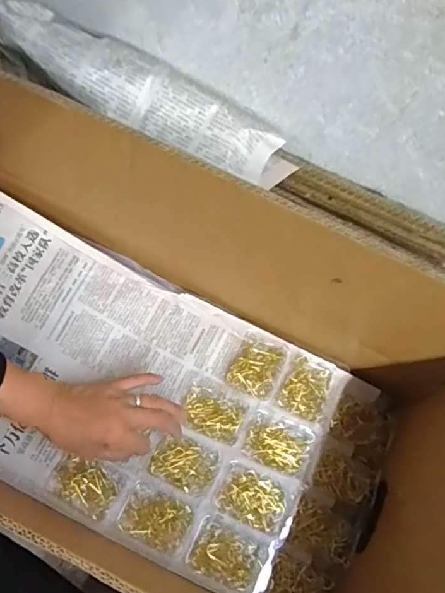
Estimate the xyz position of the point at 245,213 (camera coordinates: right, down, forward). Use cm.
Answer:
(1.3, -6.7, 45.7)

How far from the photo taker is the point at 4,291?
0.546 meters

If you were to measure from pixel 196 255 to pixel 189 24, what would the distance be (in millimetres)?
222

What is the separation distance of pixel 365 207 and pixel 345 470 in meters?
0.291

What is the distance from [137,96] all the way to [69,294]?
226mm

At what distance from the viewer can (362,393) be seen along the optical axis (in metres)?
0.600

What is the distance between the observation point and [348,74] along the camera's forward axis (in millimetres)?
468

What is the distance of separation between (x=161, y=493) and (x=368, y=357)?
0.282m

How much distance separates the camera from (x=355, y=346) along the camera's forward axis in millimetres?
567

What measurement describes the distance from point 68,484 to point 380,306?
367 millimetres

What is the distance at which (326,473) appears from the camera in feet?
1.792

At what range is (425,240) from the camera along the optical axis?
545 millimetres

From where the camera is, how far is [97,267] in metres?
0.585

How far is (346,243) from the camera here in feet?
1.417

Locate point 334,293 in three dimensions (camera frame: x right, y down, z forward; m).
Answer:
(0.102, 0.006, 0.501)

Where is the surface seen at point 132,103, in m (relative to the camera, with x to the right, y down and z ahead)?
(-0.095, -0.179, 0.488)

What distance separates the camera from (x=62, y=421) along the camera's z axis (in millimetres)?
426

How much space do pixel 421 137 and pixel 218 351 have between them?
292mm
